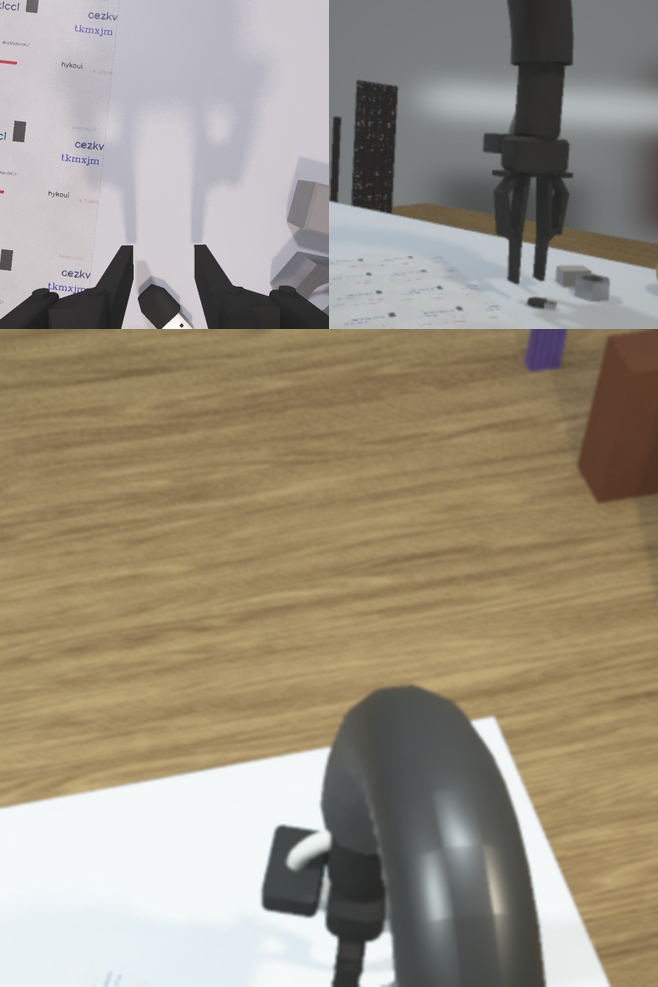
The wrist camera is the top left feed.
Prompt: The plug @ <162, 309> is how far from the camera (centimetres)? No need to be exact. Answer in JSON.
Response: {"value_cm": 15}

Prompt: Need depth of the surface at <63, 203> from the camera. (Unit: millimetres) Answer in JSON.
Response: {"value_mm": 156}

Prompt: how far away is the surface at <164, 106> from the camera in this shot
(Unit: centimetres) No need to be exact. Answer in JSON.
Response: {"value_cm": 16}

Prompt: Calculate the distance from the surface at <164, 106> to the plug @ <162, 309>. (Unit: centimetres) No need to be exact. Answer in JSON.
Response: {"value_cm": 10}

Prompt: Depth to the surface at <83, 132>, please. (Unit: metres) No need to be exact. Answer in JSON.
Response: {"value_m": 0.16}

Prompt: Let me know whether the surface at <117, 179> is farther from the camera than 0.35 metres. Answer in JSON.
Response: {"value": false}

